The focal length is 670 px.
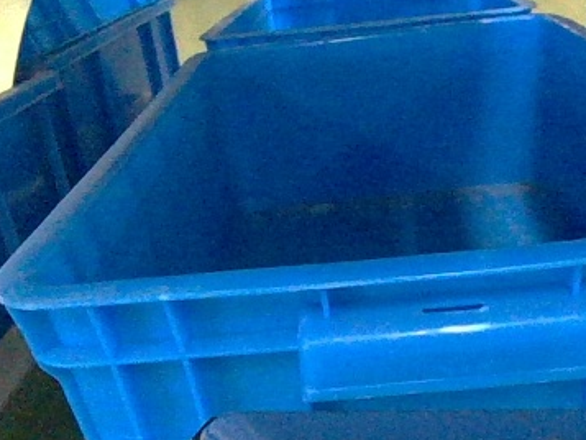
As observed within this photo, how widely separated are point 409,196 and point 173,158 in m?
0.268

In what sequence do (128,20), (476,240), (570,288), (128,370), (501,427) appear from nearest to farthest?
(501,427) < (570,288) < (128,370) < (476,240) < (128,20)

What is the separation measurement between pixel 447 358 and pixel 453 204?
16.59 inches

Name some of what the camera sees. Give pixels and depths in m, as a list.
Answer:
- crate [457, 302]: 0.213 m

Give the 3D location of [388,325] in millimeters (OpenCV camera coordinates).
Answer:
(31, 35, 212)

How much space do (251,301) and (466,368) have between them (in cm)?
7.4

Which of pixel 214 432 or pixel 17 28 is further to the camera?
pixel 17 28

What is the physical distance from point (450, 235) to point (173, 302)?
1.288ft

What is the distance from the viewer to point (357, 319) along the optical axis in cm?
21.5

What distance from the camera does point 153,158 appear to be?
41.3 centimetres

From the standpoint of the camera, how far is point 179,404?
24.5 centimetres

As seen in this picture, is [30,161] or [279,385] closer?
[279,385]

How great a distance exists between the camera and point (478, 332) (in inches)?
8.12

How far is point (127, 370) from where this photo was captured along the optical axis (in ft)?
0.783

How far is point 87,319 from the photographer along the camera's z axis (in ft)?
0.754

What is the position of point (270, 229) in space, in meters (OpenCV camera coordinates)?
(-0.021, 0.010, 0.628)

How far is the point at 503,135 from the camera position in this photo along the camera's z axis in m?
0.613

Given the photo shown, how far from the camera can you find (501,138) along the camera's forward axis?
614 millimetres
